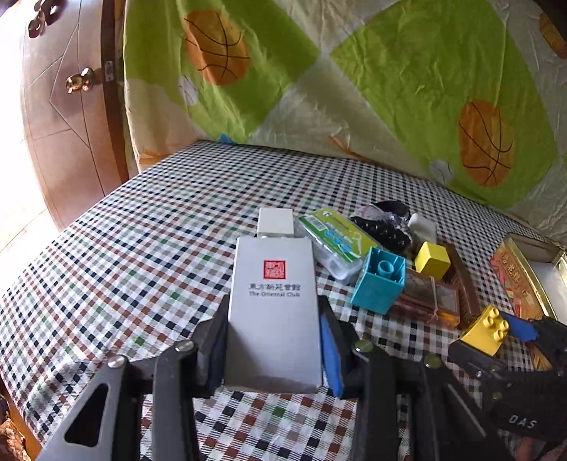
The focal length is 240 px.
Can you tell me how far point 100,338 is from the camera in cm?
13.0

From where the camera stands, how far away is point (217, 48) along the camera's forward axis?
0.318 m

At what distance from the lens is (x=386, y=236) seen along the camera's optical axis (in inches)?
9.01

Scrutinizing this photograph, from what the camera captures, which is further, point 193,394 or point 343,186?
point 343,186

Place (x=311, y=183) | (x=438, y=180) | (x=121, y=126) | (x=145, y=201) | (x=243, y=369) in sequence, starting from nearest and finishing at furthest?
(x=243, y=369) → (x=145, y=201) → (x=311, y=183) → (x=438, y=180) → (x=121, y=126)

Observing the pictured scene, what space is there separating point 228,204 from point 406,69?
350 mm

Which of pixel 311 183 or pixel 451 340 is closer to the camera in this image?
pixel 451 340

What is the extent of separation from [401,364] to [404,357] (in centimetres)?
10.5

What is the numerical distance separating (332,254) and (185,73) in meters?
0.438

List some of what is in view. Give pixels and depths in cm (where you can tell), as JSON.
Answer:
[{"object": "blue block", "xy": [379, 281], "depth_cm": 15.5}, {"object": "grey box", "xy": [274, 307], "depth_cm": 10.0}, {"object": "checked cloth", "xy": [127, 249], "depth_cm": 21.0}, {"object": "wooden door", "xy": [69, 114]}]

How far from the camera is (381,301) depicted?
164mm

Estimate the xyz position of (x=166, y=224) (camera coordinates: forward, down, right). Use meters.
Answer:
(0.245, -0.007, -0.132)

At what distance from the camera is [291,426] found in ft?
0.348

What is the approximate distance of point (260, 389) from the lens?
77 millimetres

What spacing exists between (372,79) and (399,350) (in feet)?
1.245

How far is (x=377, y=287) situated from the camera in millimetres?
158

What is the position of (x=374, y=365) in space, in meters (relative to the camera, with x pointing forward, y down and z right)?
(0.063, 0.043, 0.030)

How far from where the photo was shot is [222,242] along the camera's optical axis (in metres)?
0.231
